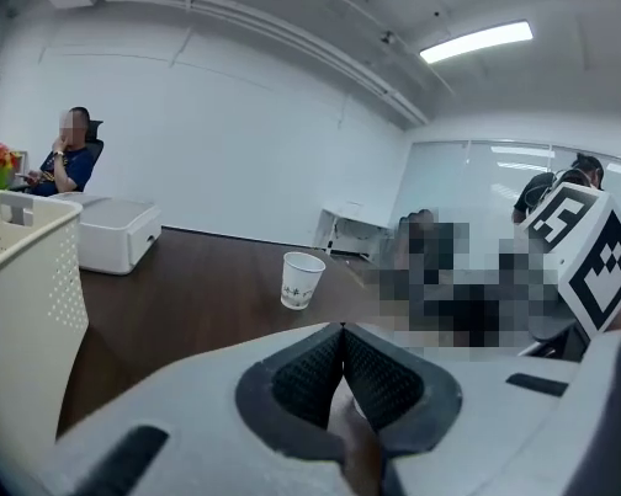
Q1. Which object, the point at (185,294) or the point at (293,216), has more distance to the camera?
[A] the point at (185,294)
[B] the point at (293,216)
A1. [B] the point at (293,216)

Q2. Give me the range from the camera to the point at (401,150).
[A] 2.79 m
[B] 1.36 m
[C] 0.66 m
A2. [A] 2.79 m

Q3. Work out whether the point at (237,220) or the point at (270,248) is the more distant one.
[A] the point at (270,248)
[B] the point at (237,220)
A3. [B] the point at (237,220)

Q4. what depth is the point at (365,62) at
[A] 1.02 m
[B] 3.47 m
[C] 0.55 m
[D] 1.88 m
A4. [D] 1.88 m

